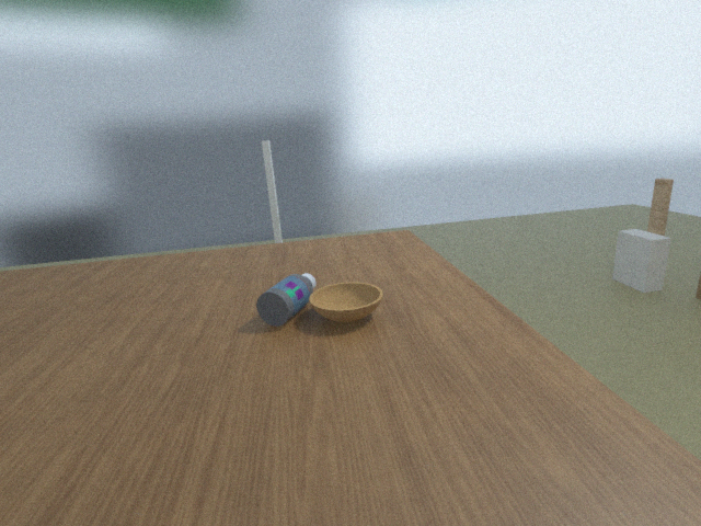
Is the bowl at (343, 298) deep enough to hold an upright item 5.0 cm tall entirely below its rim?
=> no
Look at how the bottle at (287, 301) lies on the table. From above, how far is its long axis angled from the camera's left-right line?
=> 69 degrees
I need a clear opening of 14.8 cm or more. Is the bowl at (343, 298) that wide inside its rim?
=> no
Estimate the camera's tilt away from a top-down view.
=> 73 degrees
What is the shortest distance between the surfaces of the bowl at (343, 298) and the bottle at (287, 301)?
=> 1.1 cm
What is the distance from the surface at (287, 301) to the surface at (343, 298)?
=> 10.0 cm
